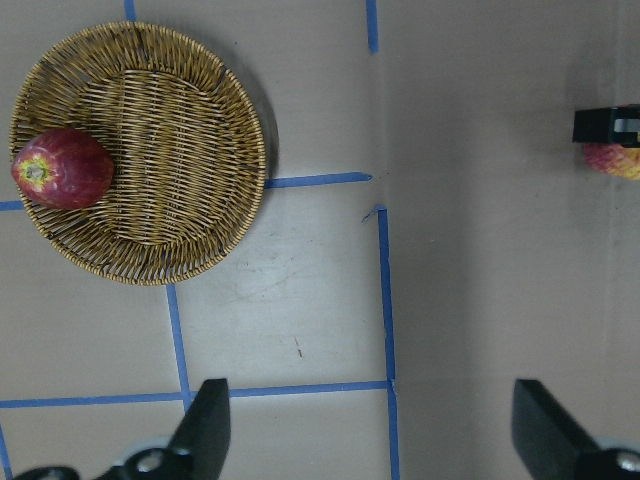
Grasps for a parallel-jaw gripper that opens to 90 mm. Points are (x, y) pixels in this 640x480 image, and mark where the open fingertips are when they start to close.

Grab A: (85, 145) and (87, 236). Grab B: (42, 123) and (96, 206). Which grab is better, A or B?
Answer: B

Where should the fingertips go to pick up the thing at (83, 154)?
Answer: [[28, 135], [95, 207]]

